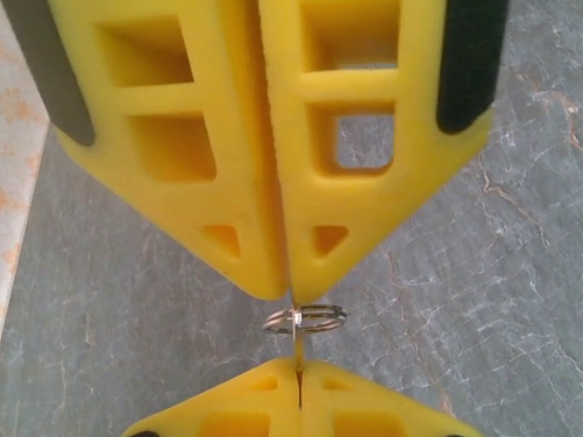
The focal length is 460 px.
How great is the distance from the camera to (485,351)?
0.304 metres

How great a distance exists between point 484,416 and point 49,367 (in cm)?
43.6

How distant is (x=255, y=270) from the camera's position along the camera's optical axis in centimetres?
6.8

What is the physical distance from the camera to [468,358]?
0.308m

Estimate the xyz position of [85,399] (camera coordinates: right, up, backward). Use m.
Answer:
(-0.205, -0.180, -0.454)

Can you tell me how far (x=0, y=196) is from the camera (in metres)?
0.615

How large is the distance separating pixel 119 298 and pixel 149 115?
459 millimetres

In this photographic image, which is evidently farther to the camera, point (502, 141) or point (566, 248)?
point (502, 141)

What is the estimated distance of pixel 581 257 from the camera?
0.969 feet

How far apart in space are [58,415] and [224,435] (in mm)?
481

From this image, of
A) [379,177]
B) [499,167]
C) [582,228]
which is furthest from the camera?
[499,167]

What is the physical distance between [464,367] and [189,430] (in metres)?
0.284

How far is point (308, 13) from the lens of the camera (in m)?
0.051

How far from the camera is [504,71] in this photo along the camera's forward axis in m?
0.361

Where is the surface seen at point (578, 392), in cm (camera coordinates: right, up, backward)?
(17.4, -10.5, -27.4)

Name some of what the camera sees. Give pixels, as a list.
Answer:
- key [303, 319]

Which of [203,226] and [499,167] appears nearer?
[203,226]

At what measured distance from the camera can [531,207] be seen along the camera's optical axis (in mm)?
320
